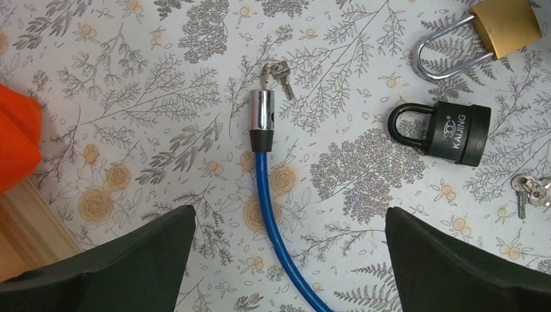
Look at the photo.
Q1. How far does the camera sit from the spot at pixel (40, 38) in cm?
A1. 38.4 cm.

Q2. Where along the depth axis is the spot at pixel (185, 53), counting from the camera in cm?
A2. 36.2 cm.

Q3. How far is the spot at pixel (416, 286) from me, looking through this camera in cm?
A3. 10.8 cm.

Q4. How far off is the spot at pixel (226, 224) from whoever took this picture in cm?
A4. 35.2 cm.

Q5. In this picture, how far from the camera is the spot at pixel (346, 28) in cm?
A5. 34.2 cm.

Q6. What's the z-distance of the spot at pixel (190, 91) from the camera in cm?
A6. 36.1 cm.

